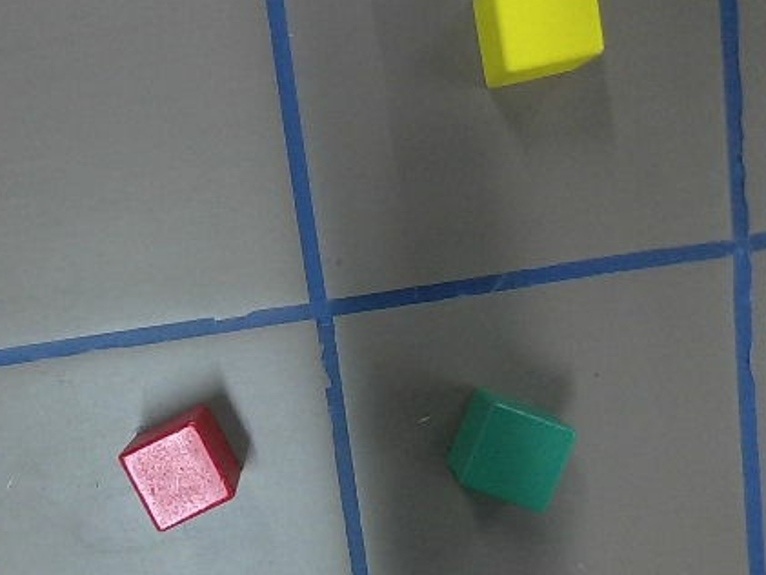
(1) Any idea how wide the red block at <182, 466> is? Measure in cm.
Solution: Best guess: 5.9 cm.
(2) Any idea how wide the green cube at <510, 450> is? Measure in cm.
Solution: Best guess: 5.9 cm.
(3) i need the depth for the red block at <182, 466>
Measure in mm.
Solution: 463 mm.
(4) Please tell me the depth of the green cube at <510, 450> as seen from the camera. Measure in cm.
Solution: About 46.2 cm.
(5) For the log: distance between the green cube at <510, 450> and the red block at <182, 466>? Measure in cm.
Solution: I get 18.0 cm.
